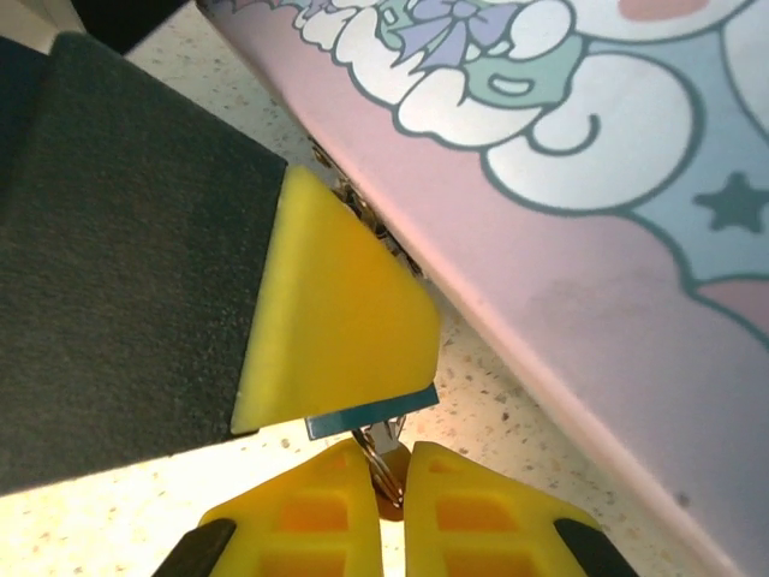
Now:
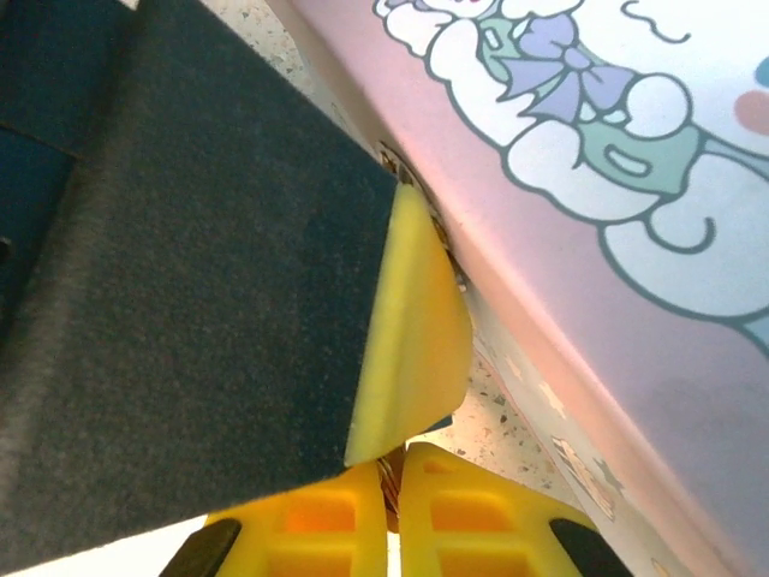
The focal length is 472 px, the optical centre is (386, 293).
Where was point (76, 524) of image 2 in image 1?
out of view
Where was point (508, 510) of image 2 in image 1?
on the gripper
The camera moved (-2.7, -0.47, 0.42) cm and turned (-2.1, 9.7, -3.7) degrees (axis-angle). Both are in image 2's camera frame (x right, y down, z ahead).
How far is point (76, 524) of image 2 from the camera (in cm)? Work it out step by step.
Same point in image 1: out of view, so can't triangulate
Depth by eye ≈ 3.7 cm
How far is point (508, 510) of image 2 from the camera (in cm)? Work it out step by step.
Same point in image 1: it moves with the camera, so can't triangulate
Depth by eye ≈ 6.5 cm
